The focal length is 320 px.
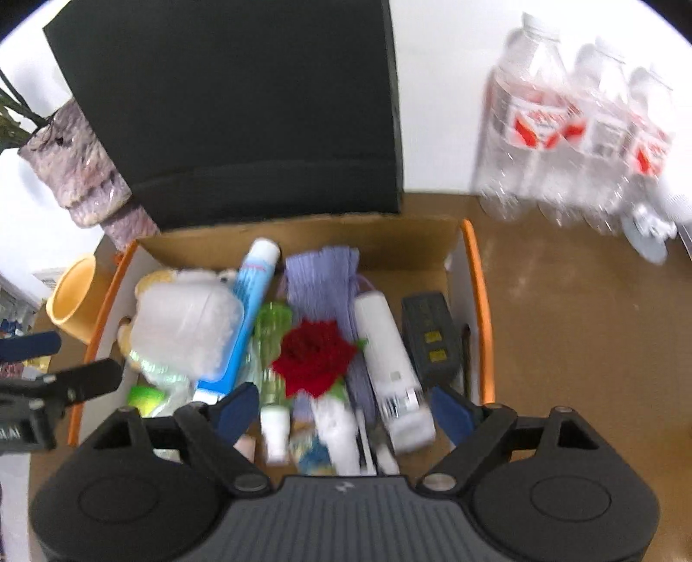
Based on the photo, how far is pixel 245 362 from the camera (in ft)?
0.74

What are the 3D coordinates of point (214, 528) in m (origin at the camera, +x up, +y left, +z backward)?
(-0.036, 0.022, -0.041)

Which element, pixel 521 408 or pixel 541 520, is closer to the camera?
pixel 541 520

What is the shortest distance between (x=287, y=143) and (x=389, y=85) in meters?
0.08

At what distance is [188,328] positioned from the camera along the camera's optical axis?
202 mm

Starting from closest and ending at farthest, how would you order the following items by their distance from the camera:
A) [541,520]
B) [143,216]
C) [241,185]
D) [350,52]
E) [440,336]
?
[541,520] → [350,52] → [440,336] → [241,185] → [143,216]

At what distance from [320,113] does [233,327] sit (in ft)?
0.51

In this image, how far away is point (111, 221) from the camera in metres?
0.30

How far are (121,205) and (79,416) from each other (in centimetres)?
22.6

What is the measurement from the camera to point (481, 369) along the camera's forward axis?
0.18 metres

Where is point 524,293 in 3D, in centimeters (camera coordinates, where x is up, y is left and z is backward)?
(1.6, -16.5, -26.8)

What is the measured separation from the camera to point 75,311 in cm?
25.0

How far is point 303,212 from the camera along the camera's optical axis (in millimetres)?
255

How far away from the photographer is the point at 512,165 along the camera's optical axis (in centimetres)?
28.1

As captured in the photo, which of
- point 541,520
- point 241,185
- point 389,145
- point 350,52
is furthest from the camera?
point 241,185

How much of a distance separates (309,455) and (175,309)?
0.469 feet

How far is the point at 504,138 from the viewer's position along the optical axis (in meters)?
0.22

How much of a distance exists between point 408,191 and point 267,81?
0.23m

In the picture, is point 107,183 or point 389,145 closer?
point 389,145

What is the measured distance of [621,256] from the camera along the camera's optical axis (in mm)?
268

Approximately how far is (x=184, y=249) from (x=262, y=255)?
0.10 meters

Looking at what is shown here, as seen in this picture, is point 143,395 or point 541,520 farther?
point 143,395

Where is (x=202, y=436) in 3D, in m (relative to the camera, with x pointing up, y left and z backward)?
(-0.032, 0.037, -0.072)
